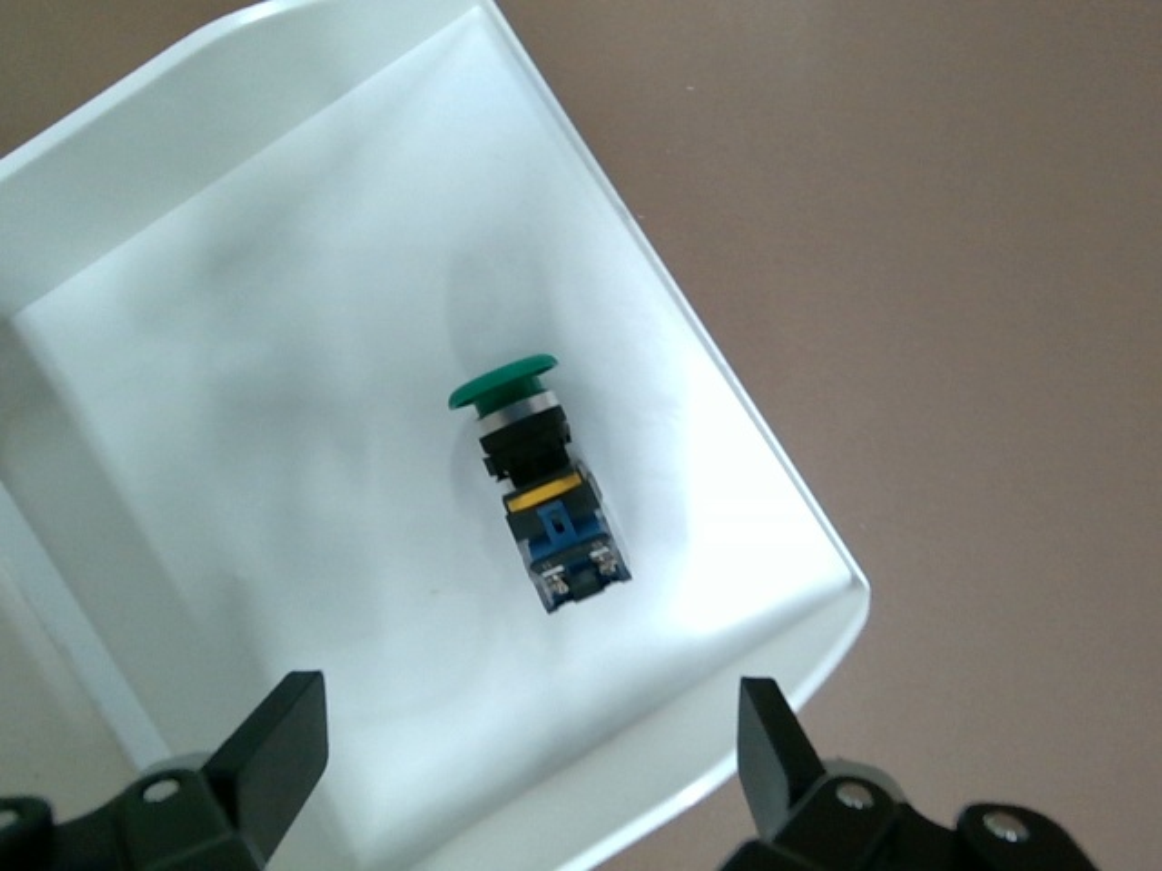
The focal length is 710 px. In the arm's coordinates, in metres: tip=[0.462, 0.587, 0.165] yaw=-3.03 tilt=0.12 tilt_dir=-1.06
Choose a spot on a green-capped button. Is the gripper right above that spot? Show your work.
Green-capped button: pixel (536, 478)
Going straight down, the gripper lands at: (566, 596)
Error right in the picture ≈ -0.006 m
Error up in the picture ≈ 0.046 m
Picture right, in the arm's axes = (cos(yaw), sin(yaw)) = (cos(-3.03), sin(-3.03)) = (-0.994, -0.111)
Picture up, in the arm's axes = (-sin(yaw), cos(yaw)) = (0.111, -0.994)
Move = error right × picture right + error up × picture up = -0.006 × (-0.994, -0.111) + 0.046 × (0.111, -0.994) = (0.011, -0.045) m
Target = tip + move = (0.462, 0.587) + (0.011, -0.045) = (0.473, 0.542) m
Length of the move = √(0.011² + (-0.045)²) = 0.046 m
Lined up (within 0.02 m)? 0.046 ≥ 0.02, so no
